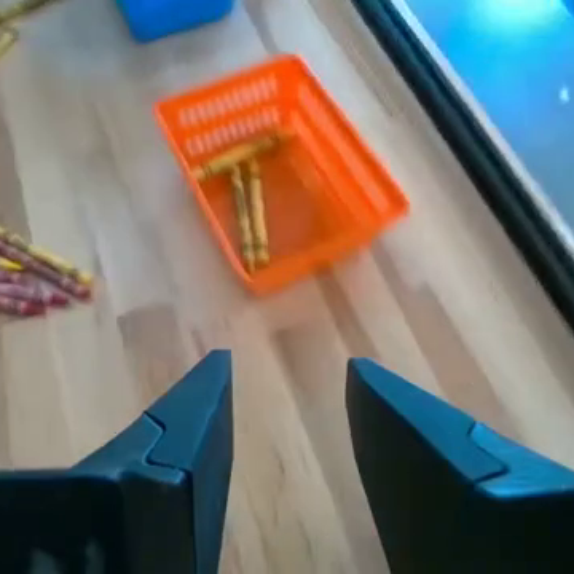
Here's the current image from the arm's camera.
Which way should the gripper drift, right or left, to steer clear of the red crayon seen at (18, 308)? Right.
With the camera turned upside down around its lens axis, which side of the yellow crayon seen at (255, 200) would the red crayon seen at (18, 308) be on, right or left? Right.
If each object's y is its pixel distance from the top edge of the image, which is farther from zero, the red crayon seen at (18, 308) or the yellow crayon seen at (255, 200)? The red crayon.
